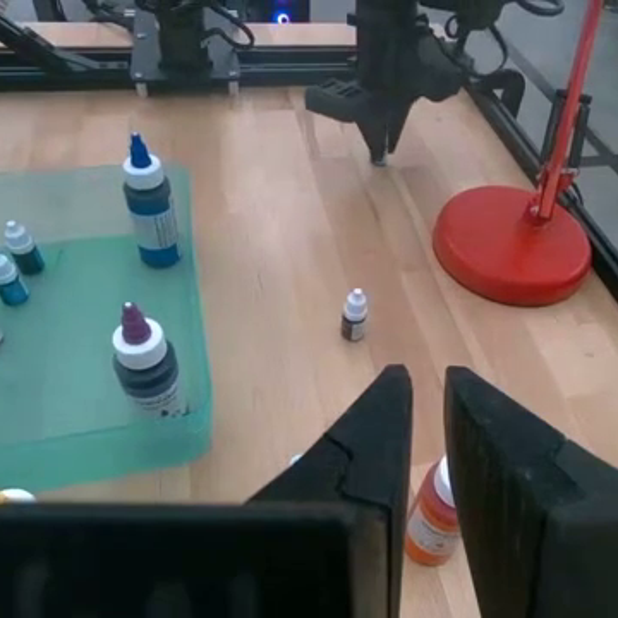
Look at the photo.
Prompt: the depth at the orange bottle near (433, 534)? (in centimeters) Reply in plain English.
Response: Looking through the camera, the orange bottle near (433, 534) is about 31.2 cm away.

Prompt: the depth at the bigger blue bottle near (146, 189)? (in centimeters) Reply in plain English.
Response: Looking through the camera, the bigger blue bottle near (146, 189) is about 41.8 cm away.

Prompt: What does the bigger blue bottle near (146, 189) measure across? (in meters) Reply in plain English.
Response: In reality, the bigger blue bottle near (146, 189) is 0.033 m wide.

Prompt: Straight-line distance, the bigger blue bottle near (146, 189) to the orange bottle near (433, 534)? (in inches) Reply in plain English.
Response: The estimated distance from the orange bottle near (433, 534) to the bigger blue bottle near (146, 189) is 12.3 in.

